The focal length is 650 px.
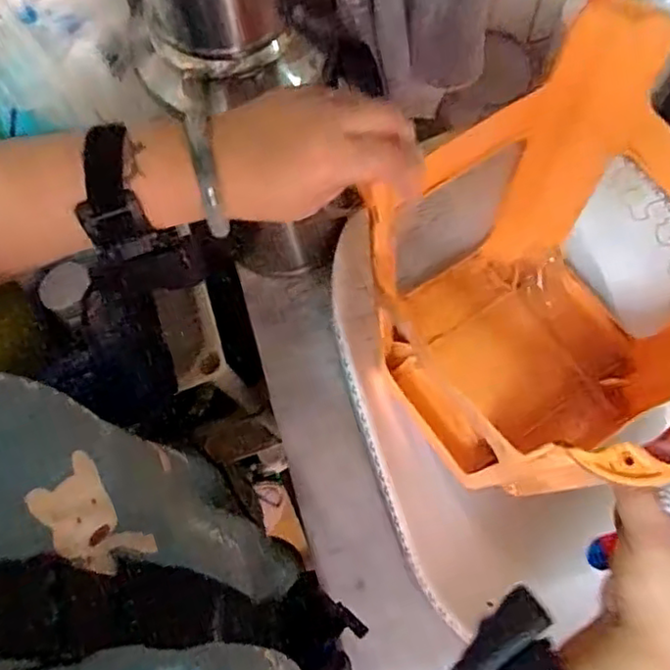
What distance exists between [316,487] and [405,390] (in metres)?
0.14

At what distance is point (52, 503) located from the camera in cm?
29.6

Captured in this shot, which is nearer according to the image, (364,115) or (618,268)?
(364,115)

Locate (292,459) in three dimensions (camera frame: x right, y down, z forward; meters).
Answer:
(-0.047, 0.141, 0.716)

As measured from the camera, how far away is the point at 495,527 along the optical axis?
74.4 centimetres

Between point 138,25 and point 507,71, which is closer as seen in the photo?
point 138,25

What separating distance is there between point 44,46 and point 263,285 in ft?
1.10

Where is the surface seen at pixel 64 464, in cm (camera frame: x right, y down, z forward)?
(-13.1, 6.4, 31.5)

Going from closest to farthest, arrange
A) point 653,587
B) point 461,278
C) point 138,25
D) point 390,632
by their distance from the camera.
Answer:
point 653,587, point 138,25, point 390,632, point 461,278

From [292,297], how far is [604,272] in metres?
0.37

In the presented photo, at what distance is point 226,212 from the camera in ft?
1.33

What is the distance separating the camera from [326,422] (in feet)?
2.38

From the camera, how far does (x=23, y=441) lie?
0.31m

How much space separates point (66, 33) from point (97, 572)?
361 millimetres

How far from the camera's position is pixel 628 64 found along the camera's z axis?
527mm

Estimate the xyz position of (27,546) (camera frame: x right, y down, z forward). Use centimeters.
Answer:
(-13.3, 9.2, 28.0)

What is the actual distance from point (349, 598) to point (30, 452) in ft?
1.41

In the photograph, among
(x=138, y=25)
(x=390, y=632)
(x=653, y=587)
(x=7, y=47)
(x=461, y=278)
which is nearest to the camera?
(x=653, y=587)

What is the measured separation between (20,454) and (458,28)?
17.39 inches

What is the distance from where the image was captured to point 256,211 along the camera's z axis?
1.328ft

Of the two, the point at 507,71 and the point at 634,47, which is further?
the point at 507,71

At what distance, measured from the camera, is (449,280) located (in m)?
0.71

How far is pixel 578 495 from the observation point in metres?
0.72
